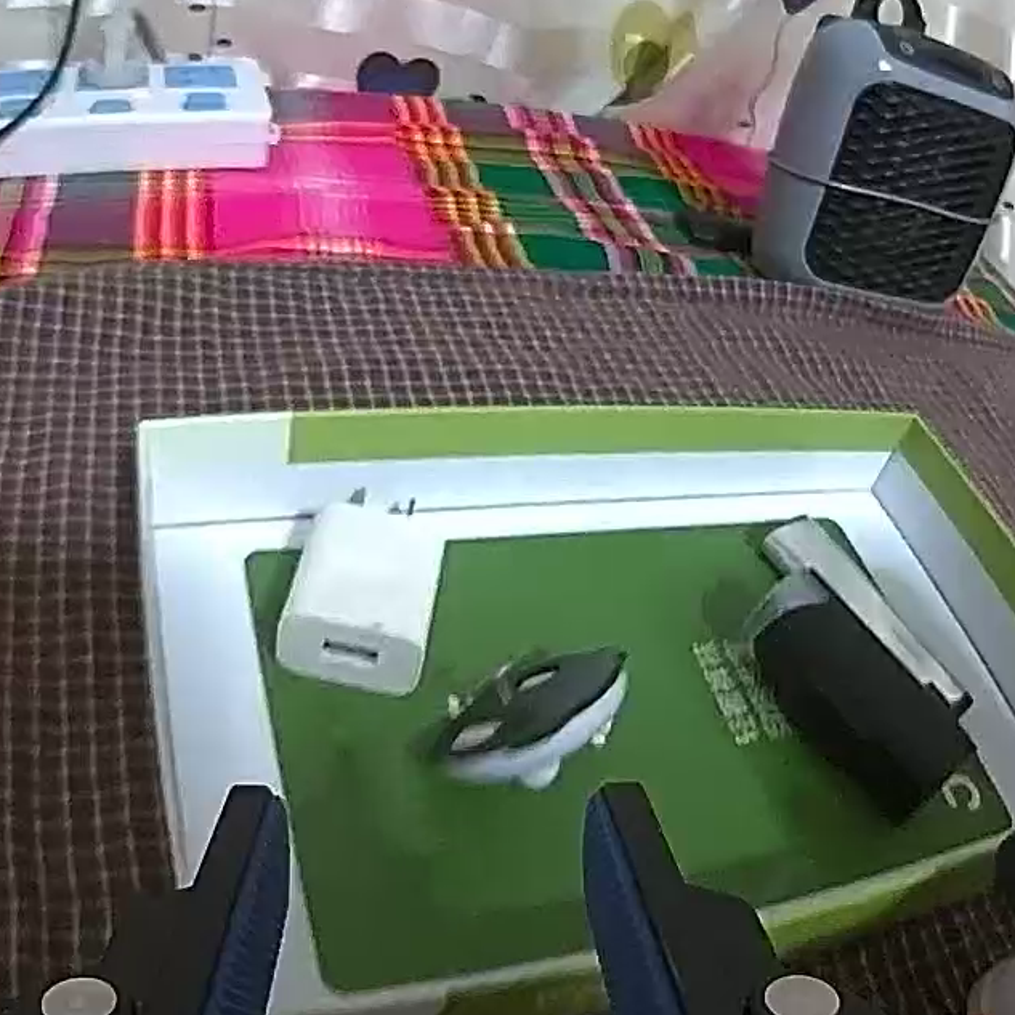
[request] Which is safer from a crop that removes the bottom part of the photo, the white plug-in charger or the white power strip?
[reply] the white power strip
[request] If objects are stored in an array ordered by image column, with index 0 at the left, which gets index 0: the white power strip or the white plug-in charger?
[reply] the white power strip
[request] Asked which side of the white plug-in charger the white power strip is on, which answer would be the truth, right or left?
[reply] left
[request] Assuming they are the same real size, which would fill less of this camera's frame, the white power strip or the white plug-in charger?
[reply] the white power strip
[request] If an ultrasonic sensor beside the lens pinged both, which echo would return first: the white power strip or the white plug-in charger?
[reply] the white plug-in charger
